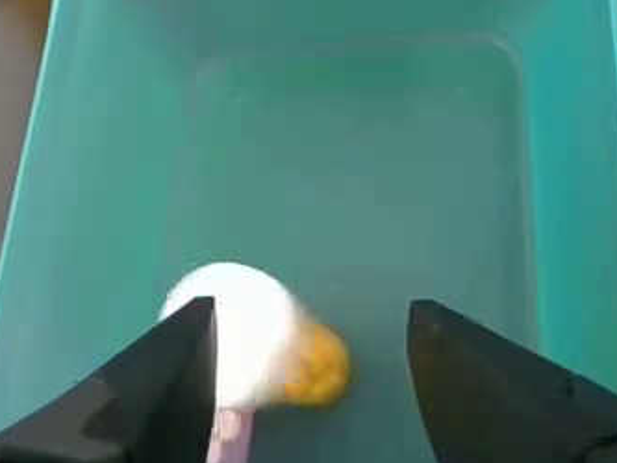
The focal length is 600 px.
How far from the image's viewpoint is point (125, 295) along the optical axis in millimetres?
164

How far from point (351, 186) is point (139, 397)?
123 millimetres

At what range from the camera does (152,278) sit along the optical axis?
7.04 inches

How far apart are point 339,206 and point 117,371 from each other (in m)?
0.114

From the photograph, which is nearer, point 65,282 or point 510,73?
point 65,282

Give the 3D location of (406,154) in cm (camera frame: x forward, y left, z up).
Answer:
(18.0, -2.9, 2.3)

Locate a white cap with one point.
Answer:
[254,339]

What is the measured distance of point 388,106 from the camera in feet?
0.608

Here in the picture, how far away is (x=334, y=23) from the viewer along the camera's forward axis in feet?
0.607

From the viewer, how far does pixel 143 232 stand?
0.572 feet

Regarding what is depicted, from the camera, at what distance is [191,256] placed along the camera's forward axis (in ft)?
0.602

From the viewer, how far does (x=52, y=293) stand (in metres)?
0.136

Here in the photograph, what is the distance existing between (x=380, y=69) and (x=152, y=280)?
0.315ft

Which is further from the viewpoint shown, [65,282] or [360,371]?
[360,371]

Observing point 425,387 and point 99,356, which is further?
point 99,356

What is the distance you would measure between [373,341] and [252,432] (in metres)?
0.042

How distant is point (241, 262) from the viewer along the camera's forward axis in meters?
0.181

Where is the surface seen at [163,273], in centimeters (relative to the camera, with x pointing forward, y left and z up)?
(18.3, 4.5, -1.3)
